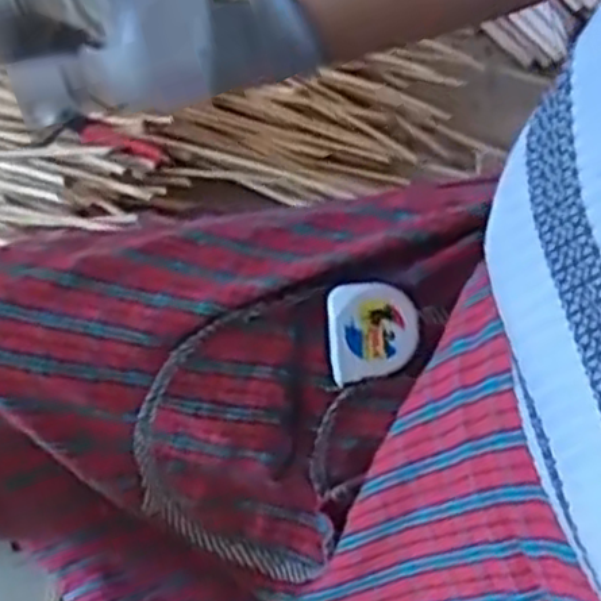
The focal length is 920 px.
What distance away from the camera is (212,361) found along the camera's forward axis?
0.515 metres

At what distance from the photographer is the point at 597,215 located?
29.7cm

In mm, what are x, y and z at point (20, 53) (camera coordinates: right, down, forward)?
(-149, -132, 497)

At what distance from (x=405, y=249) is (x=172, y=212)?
472 mm

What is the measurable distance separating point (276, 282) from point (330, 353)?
50 mm

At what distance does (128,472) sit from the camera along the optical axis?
0.539 meters

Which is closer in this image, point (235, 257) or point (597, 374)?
point (597, 374)

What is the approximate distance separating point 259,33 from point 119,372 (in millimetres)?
197

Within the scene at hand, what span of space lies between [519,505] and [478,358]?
0.228 ft

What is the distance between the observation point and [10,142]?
0.955 meters

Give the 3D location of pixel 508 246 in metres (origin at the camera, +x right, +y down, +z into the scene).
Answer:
(0.076, -0.020, 0.332)

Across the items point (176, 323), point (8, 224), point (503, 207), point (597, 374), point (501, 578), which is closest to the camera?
point (597, 374)

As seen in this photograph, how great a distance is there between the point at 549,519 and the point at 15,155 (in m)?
0.725

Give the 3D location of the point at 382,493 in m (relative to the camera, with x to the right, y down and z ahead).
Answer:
(0.043, 0.101, 0.483)

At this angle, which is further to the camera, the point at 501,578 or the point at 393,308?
the point at 393,308

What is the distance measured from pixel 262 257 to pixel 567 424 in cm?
25.7

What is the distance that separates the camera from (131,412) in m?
0.522

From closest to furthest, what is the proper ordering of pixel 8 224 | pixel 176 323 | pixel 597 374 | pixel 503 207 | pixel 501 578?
1. pixel 597 374
2. pixel 503 207
3. pixel 501 578
4. pixel 176 323
5. pixel 8 224

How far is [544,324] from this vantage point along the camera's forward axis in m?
0.314

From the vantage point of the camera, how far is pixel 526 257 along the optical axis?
1.057 ft

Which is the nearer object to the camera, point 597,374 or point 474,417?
point 597,374

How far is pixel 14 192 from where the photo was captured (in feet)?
3.063

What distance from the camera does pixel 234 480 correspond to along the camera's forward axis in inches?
21.62
